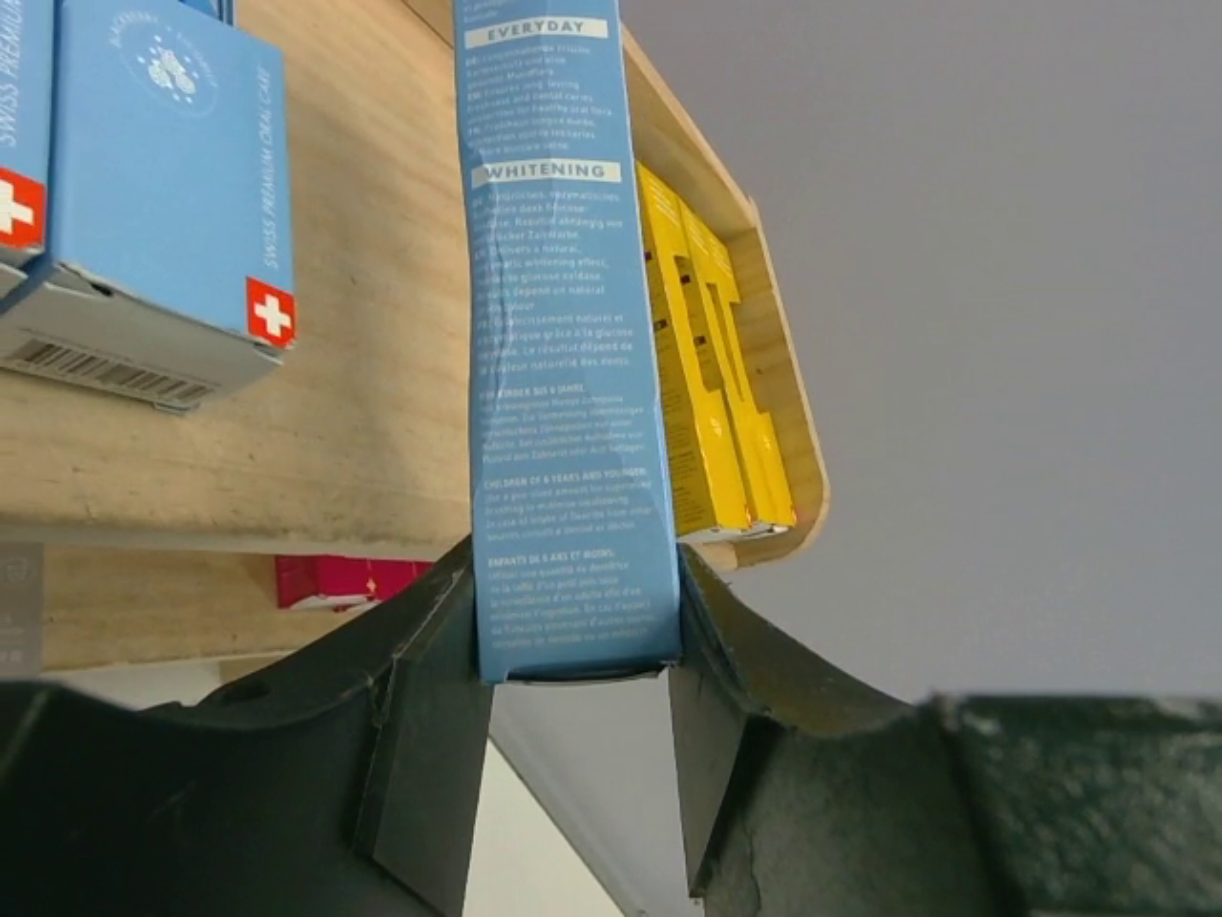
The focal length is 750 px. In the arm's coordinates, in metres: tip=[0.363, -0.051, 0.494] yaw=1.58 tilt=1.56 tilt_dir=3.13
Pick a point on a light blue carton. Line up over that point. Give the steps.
Light blue carton: pixel (569, 482)
Going straight down, the gripper lands at: (511, 574)
Offset right in the image ~ -0.027 m, ignoring height (the point only appears right of the landing spot because of the viewpoint)
Offset up in the image ~ -0.006 m, ignoring height (the point only appears above the landing spot because of the viewpoint)
Image right, in the arm's axes = (cos(yaw), sin(yaw)) = (cos(1.58), sin(1.58)) = (-0.009, 1.000)
Image up, in the arm's axes = (-sin(yaw), cos(yaw)) = (-1.000, -0.009)
Move = offset right * image right + offset up * image up = -0.027 * (-0.009, 1.000) + (-0.006) * (-1.000, -0.009) = (0.006, -0.027) m
Target = tip + move = (0.363, -0.051) + (0.006, -0.027) = (0.369, -0.078) m
Distance to move = sqrt(0.006**2 + (-0.027)**2) = 0.028 m
Lined up before the move (within 0.02 m)? 0.028 >= 0.02, so no
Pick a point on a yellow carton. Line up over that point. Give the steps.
Yellow carton: pixel (707, 478)
Going straight down, the gripper lands at: (511, 574)
Offset right in the image ~ 0.105 m
Offset up in the image ~ 0.093 m
Image right, in the arm's axes = (cos(yaw), sin(yaw)) = (cos(1.58), sin(1.58)) = (-0.009, 1.000)
Image up, in the arm's axes = (-sin(yaw), cos(yaw)) = (-1.000, -0.009)
Move = offset right * image right + offset up * image up = 0.105 * (-0.009, 1.000) + 0.093 * (-1.000, -0.009) = (-0.094, 0.104) m
Target = tip + move = (0.363, -0.051) + (-0.094, 0.104) = (0.269, 0.053) m
Distance to move = sqrt((-0.094)**2 + 0.104**2) = 0.140 m
Lined up before the move (within 0.02 m)? 0.140 >= 0.02, so no
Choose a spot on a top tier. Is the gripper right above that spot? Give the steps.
Top tier: pixel (337, 457)
Going straight down, the gripper lands at: (511, 574)
Offset right in the image ~ -0.026 m
Offset up in the image ~ 0.025 m
Image right, in the arm's axes = (cos(yaw), sin(yaw)) = (cos(1.58), sin(1.58)) = (-0.009, 1.000)
Image up, in the arm's axes = (-sin(yaw), cos(yaw)) = (-1.000, -0.009)
Move = offset right * image right + offset up * image up = -0.026 * (-0.009, 1.000) + 0.025 * (-1.000, -0.009) = (-0.025, -0.026) m
Target = tip + move = (0.363, -0.051) + (-0.025, -0.026) = (0.338, -0.077) m
Distance to move = sqrt((-0.025)**2 + (-0.026)**2) = 0.036 m
Lined up (within 0.02 m)? 0.036 >= 0.02, so no
